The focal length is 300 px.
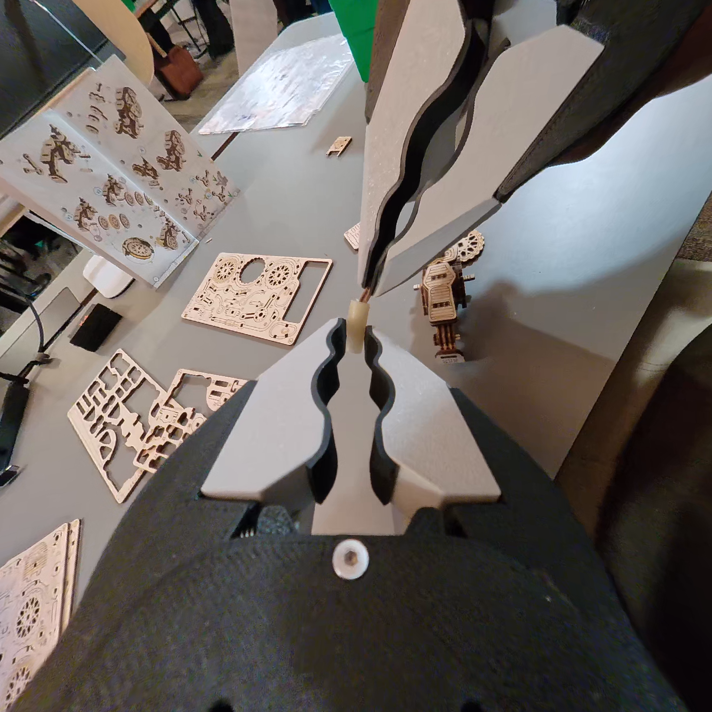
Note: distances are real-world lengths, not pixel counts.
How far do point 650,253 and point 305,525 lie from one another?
0.262 m

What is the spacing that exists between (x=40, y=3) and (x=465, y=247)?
0.463 meters

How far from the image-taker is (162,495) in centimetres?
6.4

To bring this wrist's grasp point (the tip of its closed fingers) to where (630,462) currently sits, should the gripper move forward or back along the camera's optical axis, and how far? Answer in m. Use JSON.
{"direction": "forward", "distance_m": 0.022}

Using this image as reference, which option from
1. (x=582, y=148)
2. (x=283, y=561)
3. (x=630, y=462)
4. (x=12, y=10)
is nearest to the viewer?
(x=283, y=561)

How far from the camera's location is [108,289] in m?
0.426

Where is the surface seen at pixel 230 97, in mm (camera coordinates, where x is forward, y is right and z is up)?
(576, -242, 499)

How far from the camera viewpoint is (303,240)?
0.310 m

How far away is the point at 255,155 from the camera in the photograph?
17.04 inches

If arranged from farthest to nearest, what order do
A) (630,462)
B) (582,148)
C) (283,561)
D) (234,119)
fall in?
(234,119) → (630,462) → (582,148) → (283,561)

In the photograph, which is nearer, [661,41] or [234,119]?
[661,41]

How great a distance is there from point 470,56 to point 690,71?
0.083m

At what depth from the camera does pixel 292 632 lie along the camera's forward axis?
0.042 m

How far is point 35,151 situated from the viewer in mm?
284

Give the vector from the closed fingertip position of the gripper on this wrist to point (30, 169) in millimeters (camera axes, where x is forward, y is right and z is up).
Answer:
(132, -309, 163)

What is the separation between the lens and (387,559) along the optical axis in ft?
0.165

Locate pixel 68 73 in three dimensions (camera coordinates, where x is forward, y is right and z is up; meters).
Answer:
(0.303, -0.292, 0.286)

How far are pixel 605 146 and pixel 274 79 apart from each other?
559mm

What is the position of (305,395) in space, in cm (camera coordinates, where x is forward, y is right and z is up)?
(9.1, -1.5, -1.2)

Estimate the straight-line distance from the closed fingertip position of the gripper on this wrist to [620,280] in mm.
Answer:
163

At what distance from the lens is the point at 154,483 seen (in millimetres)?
66

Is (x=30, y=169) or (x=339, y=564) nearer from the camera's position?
(x=339, y=564)

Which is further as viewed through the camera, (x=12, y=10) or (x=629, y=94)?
(x=12, y=10)

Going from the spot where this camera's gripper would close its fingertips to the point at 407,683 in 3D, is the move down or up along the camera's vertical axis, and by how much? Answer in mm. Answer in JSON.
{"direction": "down", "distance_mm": 56}

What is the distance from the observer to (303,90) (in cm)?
46.1

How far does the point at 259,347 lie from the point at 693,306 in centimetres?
33.6

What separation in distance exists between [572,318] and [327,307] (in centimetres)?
17.5
